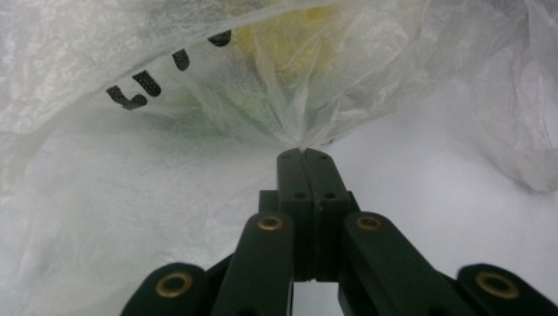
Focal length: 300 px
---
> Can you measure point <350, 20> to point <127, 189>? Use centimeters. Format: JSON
{"result_cm": 17.3}
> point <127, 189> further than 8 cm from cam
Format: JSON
{"result": true}
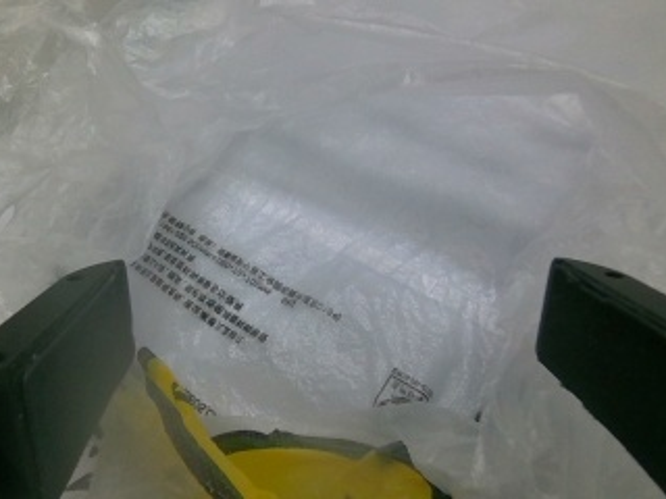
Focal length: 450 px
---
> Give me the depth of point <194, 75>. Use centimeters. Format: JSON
{"result_cm": 23.8}
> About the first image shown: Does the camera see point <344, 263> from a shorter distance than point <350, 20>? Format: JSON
{"result": true}
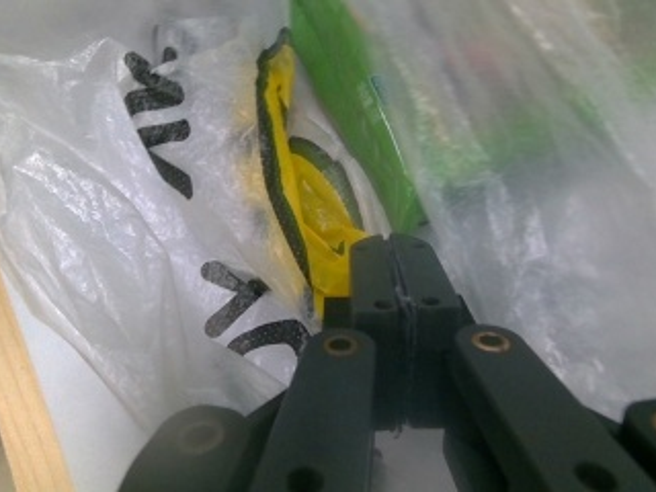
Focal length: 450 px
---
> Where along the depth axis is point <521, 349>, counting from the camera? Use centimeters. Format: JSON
{"result_cm": 6.7}
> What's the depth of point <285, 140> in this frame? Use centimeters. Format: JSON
{"result_cm": 14.1}
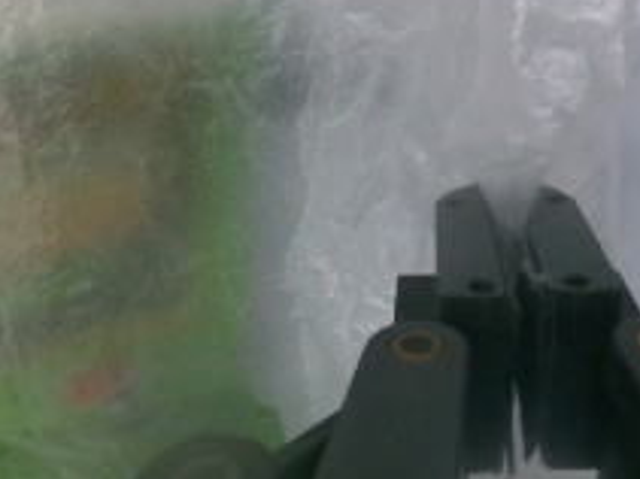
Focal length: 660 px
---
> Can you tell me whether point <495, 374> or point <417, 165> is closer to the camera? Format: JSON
{"result": "point <495, 374>"}
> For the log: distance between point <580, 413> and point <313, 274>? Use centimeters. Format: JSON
{"result_cm": 8.6}
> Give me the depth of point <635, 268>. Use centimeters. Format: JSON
{"result_cm": 14.9}
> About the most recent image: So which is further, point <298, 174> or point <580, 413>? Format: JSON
{"result": "point <298, 174>"}
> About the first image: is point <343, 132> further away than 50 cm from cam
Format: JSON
{"result": false}
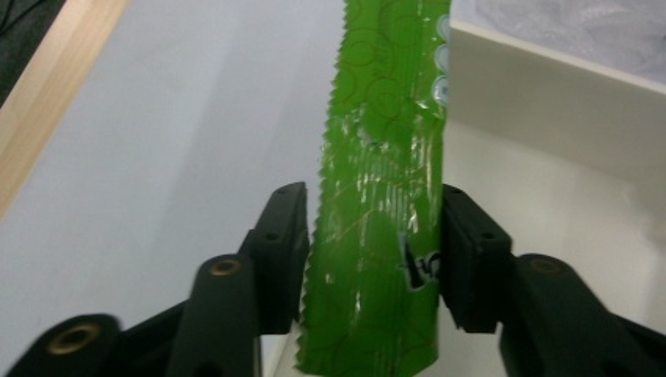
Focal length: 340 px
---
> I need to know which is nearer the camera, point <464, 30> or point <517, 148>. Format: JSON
{"result": "point <464, 30>"}
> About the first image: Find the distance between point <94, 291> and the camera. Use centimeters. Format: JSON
{"result_cm": 14.5}
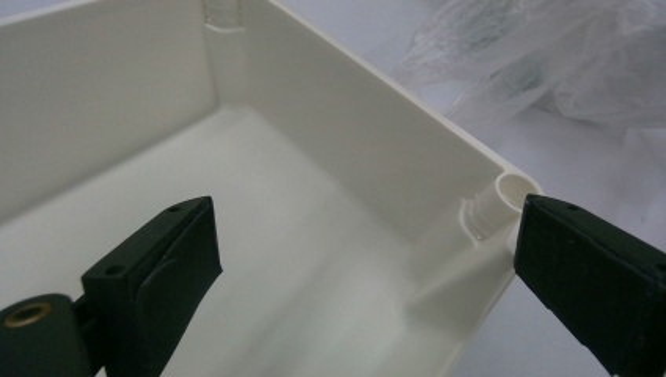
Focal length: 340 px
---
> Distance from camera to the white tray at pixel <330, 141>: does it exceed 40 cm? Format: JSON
{"result": false}
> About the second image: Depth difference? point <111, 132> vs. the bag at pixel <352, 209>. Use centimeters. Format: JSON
{"result_cm": 4.0}
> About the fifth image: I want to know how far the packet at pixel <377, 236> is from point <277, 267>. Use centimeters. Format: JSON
{"result_cm": 2.4}
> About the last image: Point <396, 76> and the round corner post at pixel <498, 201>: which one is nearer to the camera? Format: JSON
{"result": "round corner post at pixel <498, 201>"}
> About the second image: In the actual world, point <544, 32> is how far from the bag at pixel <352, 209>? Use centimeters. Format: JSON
{"result_cm": 13.1}
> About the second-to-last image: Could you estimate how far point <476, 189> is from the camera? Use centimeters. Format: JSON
{"result_cm": 21.7}
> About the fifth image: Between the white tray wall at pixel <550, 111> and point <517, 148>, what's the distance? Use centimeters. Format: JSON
{"result_cm": 4.3}
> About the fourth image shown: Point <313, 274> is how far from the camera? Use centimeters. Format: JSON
{"result_cm": 15.5}
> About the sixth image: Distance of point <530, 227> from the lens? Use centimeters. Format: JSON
{"result_cm": 8.8}
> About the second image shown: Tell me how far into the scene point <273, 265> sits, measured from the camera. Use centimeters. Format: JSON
{"result_cm": 17.5}
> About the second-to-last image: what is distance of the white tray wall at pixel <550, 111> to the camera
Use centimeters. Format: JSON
{"result_cm": 17.8}
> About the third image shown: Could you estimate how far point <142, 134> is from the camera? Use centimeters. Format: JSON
{"result_cm": 17.0}
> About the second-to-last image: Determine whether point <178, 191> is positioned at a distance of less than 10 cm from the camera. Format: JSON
{"result": false}
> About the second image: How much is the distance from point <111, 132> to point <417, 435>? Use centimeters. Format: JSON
{"result_cm": 20.1}
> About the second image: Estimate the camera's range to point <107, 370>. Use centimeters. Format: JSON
{"result_cm": 8.1}
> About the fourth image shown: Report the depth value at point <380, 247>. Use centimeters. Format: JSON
{"result_cm": 14.3}
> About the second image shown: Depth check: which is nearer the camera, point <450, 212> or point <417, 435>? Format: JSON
{"result": "point <417, 435>"}
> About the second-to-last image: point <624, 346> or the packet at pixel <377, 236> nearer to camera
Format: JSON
{"result": "point <624, 346>"}
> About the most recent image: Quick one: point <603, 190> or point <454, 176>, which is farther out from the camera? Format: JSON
{"result": "point <603, 190>"}
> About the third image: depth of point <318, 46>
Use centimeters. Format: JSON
{"result_cm": 16.1}
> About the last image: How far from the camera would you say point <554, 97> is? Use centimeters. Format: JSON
{"result_cm": 28.6}
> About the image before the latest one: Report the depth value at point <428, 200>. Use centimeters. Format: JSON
{"result_cm": 8.4}
